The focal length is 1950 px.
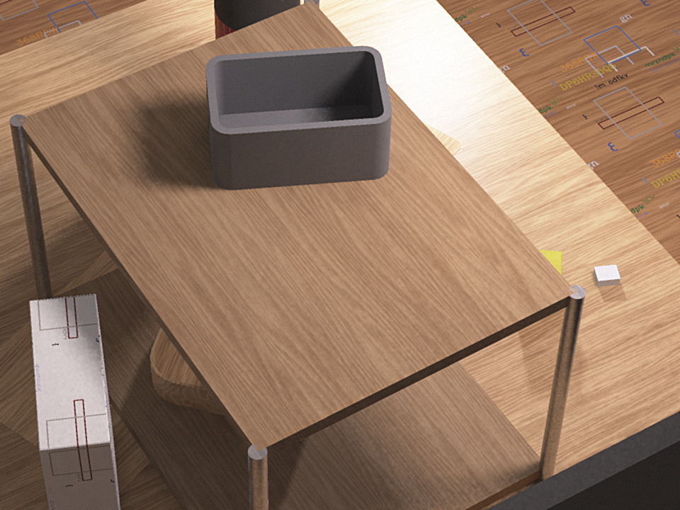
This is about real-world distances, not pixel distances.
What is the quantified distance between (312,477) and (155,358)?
0.629 ft

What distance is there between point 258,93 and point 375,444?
1.137ft

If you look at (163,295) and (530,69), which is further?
(530,69)

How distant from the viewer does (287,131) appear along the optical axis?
63.52 inches

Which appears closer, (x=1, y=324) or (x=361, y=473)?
(x=361, y=473)

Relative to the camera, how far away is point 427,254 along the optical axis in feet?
5.305

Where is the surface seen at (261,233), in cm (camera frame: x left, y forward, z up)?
(6.6, 162.9, 1.8)

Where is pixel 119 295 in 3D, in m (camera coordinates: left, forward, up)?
(0.216, 1.906, -0.040)

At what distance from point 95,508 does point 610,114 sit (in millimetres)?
1607

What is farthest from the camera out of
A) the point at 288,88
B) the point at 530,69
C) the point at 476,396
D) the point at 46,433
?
the point at 530,69

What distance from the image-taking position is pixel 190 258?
63.37 inches

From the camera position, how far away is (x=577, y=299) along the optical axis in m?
1.589

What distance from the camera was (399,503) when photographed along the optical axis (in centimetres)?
175.4

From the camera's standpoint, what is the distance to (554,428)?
1.726 m

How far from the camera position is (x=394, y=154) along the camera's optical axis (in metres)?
1.691

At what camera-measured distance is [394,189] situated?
1664mm

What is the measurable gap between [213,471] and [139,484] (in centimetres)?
6.9
